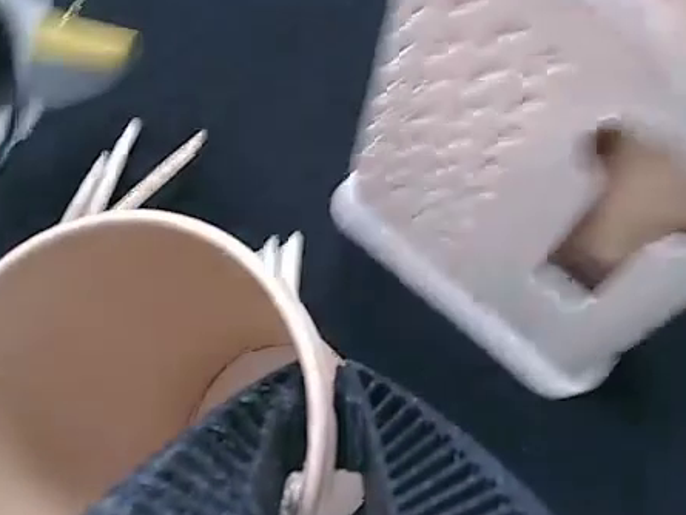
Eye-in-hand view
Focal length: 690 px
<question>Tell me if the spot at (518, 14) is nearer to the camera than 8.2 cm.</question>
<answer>no</answer>
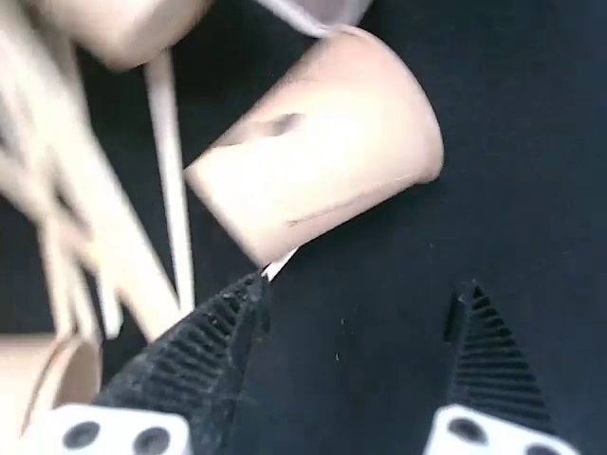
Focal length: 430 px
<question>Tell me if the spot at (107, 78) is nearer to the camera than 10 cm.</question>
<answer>no</answer>
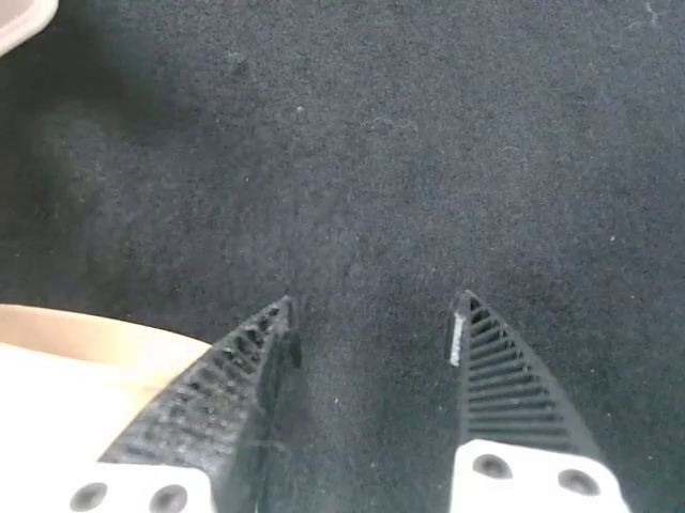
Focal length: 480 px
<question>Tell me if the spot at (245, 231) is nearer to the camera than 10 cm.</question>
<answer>no</answer>
